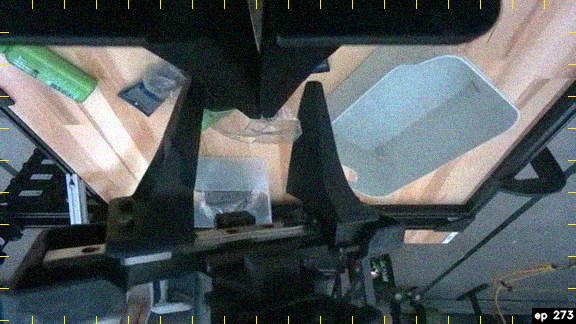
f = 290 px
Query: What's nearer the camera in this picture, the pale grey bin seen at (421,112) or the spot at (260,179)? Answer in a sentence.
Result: When the pale grey bin seen at (421,112) and the spot at (260,179) are compared by distance to the camera, the closer is the pale grey bin seen at (421,112).
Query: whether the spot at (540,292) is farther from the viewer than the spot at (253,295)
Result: yes
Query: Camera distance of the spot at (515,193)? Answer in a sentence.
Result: Along the camera's viewing axis, the spot at (515,193) is 47 cm out.
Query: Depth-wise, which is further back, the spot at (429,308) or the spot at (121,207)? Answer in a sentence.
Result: Of the spot at (429,308) and the spot at (121,207), the more distant from the viewpoint is the spot at (429,308).
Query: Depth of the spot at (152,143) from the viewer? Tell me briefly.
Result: The depth at the spot at (152,143) is 45 cm.
